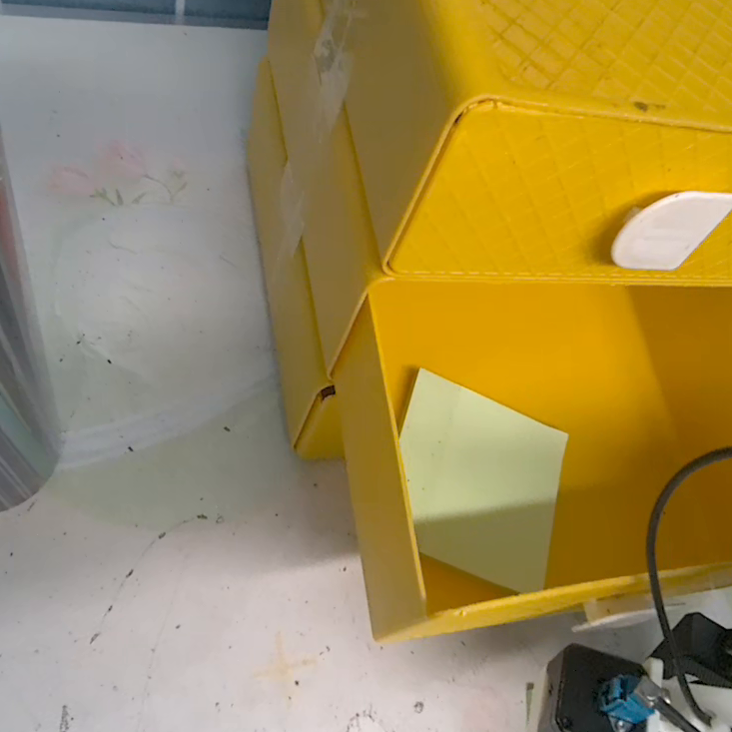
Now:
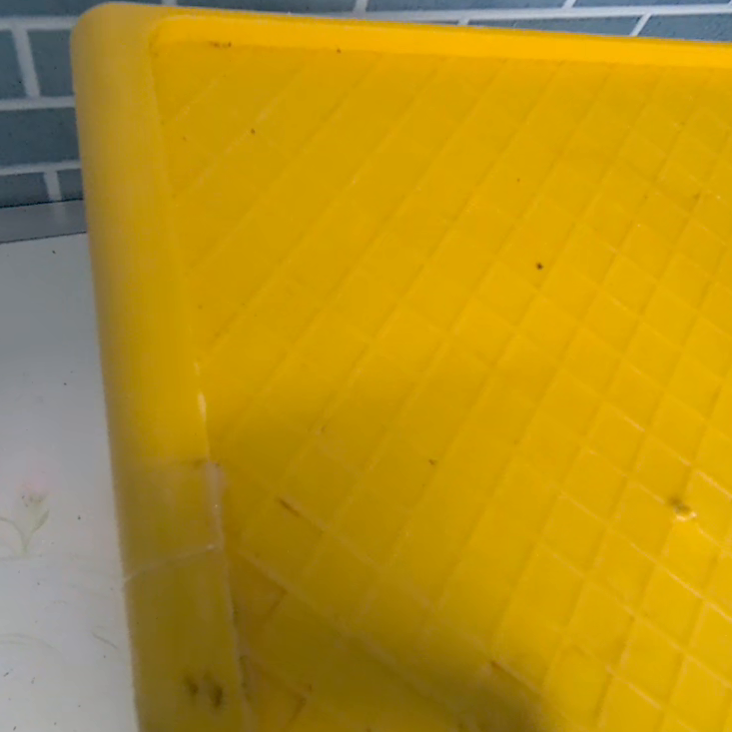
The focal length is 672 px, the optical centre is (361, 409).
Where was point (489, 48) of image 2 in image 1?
out of view
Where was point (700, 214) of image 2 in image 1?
out of view
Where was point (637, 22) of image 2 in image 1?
out of view
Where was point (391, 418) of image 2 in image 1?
out of view
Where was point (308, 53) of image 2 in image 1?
out of view
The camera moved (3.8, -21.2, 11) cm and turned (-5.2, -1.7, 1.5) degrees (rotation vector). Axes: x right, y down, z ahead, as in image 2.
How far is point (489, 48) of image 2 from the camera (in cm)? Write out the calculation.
Match in image 1: out of view, so can't triangulate
Depth by eye ≈ 14.3 cm
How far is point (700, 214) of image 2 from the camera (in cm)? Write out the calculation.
Match in image 1: out of view, so can't triangulate
Depth by eye ≈ 14.5 cm
